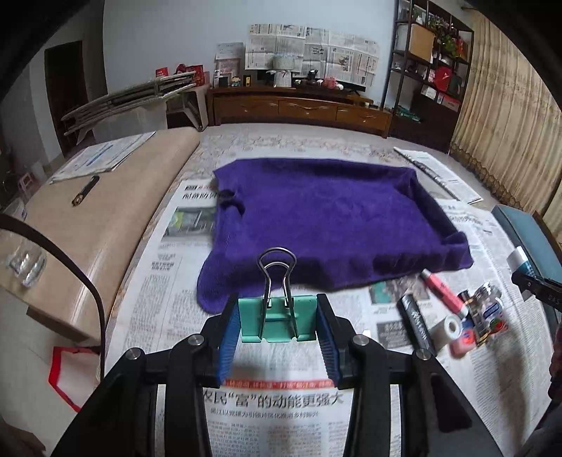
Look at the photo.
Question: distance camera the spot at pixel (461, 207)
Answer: About 0.346 m

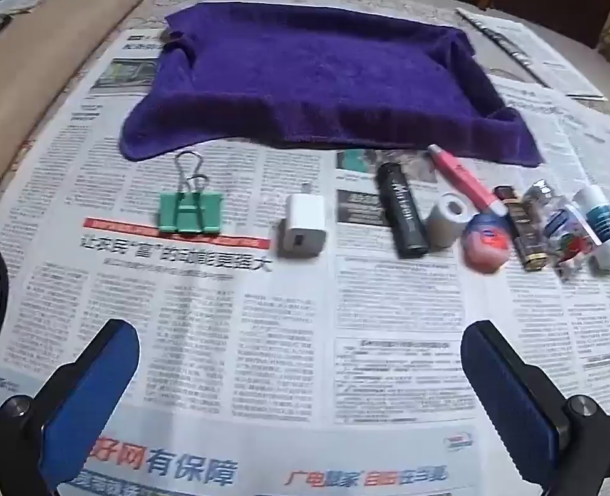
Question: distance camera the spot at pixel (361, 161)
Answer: About 0.304 m

